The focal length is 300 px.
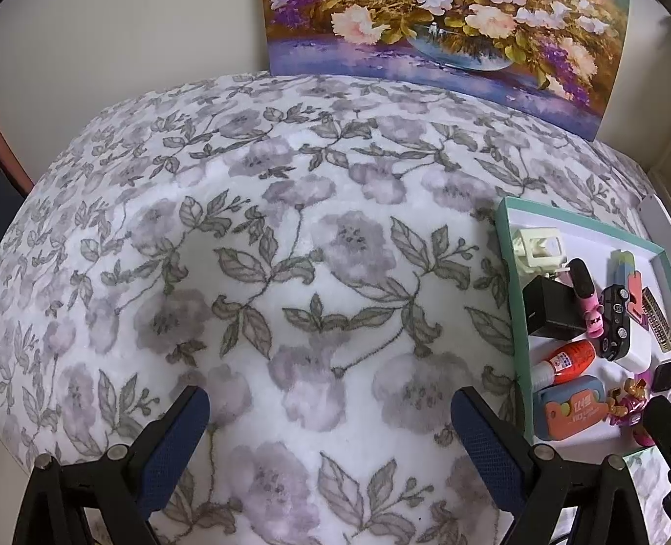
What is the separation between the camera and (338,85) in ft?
1.313

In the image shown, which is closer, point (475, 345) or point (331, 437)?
point (331, 437)

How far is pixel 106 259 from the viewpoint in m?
0.255

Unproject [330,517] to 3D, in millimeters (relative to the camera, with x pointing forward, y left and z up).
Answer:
(144, 2, -155)

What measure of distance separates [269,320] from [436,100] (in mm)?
387

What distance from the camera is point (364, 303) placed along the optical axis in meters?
0.221

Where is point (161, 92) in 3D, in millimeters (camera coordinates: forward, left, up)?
(478, 364, 400)

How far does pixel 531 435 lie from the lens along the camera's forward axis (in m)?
0.138

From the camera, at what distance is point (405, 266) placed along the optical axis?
0.236 metres

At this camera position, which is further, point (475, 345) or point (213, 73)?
point (213, 73)

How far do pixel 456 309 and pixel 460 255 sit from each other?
51 mm

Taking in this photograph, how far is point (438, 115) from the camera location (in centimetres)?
35.2

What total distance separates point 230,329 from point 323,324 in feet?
0.233

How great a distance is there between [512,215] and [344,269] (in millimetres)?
172

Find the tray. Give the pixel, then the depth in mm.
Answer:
[514, 279], 201 mm

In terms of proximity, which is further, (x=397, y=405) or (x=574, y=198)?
(x=574, y=198)

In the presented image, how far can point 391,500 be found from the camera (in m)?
0.149

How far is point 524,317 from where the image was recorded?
7.06 inches
